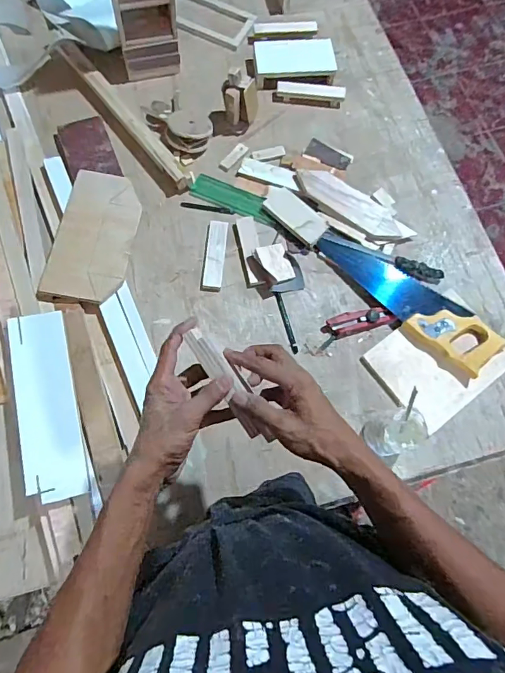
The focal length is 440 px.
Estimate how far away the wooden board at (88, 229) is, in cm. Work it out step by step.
Edge pixels: (118, 176), (74, 302)
True size ≈ 22.9 cm
Size in pixels = sqrt((118 - 74)^2 + (302 - 176)^2) = 133 px
Distance = focal length * true size / size in pixels = 440 * 22.9 / 133 = 75.8 cm
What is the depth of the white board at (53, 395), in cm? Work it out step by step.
Edge pixels: (37, 313), (60, 501)
True size ≈ 28.0 cm
Size in pixels = sqrt((60 - 37)^2 + (501 - 313)^2) = 189 px
Distance = focal length * true size / size in pixels = 440 * 28.0 / 189 = 65.2 cm
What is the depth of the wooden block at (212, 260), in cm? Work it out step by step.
Edge pixels: (219, 220), (210, 291)
True size ≈ 12.6 cm
Size in pixels = sqrt((219 - 210)^2 + (291 - 220)^2) = 72 px
Distance = focal length * true size / size in pixels = 440 * 12.6 / 72 = 77.0 cm
